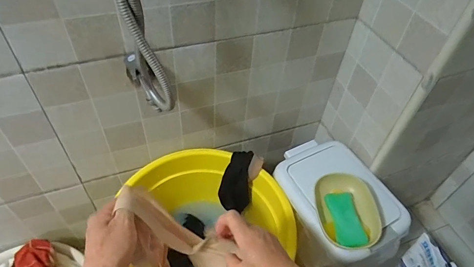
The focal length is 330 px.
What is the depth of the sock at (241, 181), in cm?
75.7
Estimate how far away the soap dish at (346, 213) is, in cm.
63.1
